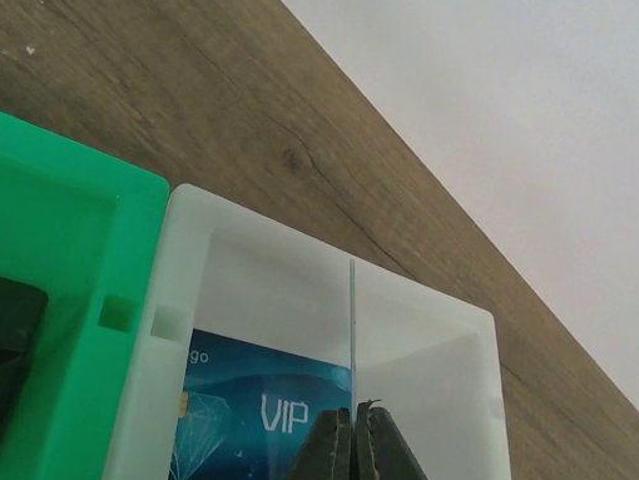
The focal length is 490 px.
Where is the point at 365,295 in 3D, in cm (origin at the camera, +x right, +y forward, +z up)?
(1.4, 15.3, -1.7)

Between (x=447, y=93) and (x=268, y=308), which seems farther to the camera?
(x=447, y=93)

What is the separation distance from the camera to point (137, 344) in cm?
9.9

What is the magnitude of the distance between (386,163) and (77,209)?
22.1 cm

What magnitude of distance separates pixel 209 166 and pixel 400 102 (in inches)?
5.98

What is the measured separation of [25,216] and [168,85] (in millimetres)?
128

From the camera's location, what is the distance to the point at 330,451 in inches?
2.80

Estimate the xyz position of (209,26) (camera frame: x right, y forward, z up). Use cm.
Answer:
(-5.7, 26.3, 11.1)

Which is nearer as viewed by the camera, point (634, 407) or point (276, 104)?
point (276, 104)

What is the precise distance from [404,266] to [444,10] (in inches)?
5.74

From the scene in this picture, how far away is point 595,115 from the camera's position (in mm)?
270

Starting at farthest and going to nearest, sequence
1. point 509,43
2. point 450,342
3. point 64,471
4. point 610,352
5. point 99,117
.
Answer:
point 610,352, point 509,43, point 99,117, point 450,342, point 64,471

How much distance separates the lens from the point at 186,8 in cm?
25.8

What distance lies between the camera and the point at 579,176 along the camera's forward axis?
0.971 ft

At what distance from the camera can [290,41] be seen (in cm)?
29.9

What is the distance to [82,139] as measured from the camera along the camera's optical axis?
196mm

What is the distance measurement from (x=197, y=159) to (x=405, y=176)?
0.474ft

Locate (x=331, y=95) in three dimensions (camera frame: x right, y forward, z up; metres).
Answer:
(0.008, 0.303, 0.088)

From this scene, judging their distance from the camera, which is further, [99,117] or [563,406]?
[563,406]

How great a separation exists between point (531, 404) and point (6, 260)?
0.968ft

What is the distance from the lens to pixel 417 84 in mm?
311

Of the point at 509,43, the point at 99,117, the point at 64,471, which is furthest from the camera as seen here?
the point at 509,43

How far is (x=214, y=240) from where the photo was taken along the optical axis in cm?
12.6
